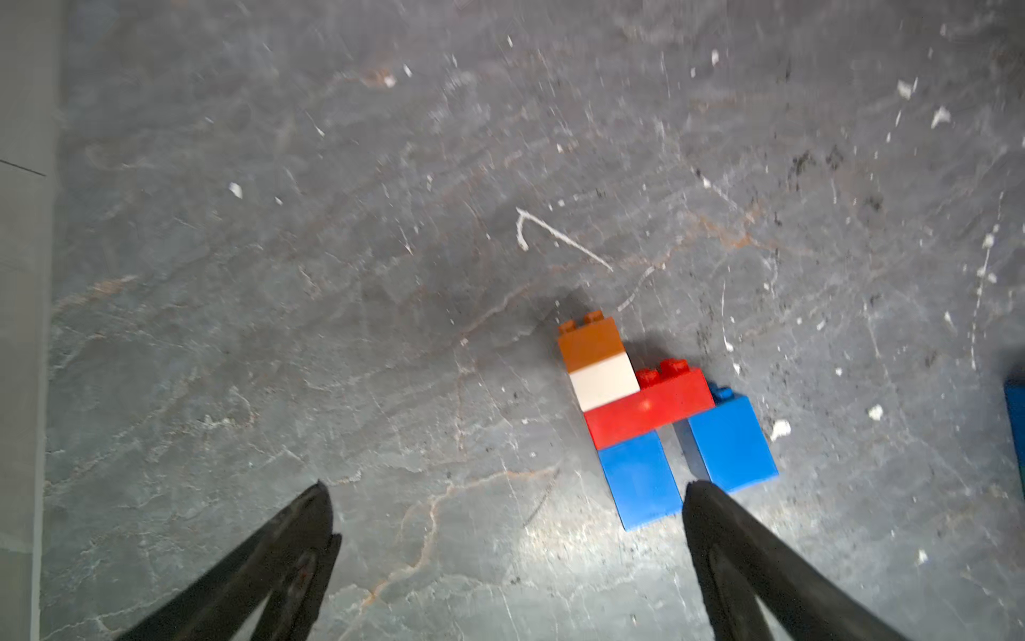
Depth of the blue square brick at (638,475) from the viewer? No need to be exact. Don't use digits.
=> One hundred seventy-eight millimetres
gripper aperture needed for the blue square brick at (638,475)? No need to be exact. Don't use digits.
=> Thirty millimetres
